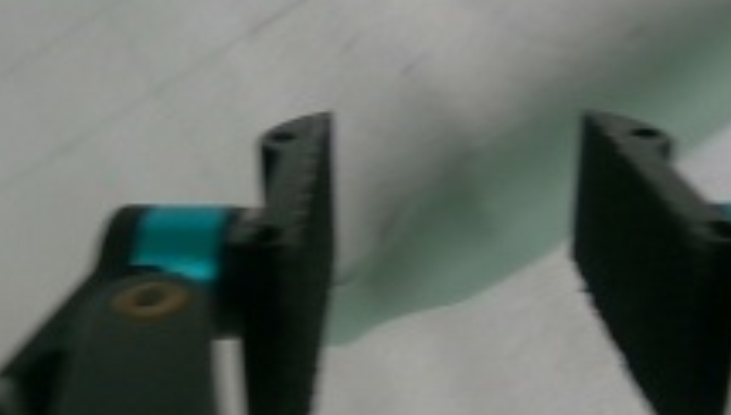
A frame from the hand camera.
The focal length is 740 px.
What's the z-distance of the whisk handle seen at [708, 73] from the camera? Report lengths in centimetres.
15.2cm.
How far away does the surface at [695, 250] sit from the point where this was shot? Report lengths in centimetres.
7.2cm.
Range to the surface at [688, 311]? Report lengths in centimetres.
7.3cm.
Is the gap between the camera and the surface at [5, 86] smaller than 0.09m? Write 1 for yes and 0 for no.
0
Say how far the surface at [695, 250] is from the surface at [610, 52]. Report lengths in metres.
0.094m.
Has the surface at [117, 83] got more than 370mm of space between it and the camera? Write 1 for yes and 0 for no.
0
